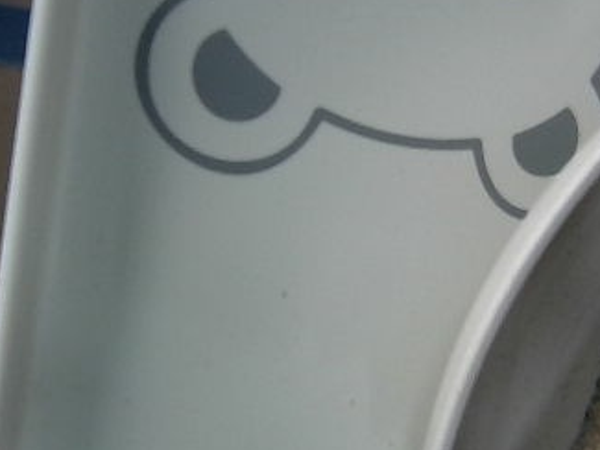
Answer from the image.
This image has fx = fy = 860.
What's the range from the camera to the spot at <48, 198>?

Approximately 145 mm.

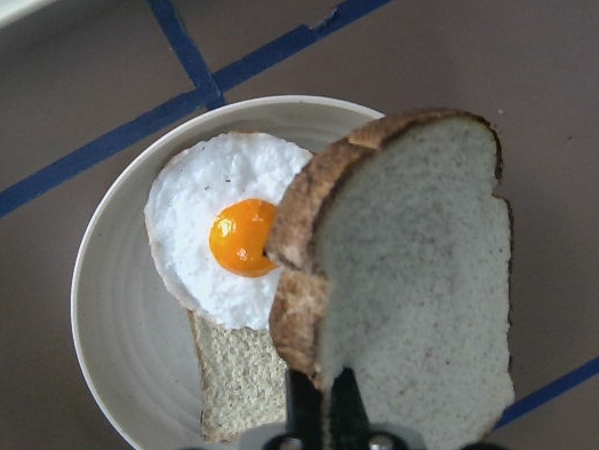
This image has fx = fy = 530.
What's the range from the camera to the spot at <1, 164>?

Approximately 239 mm.

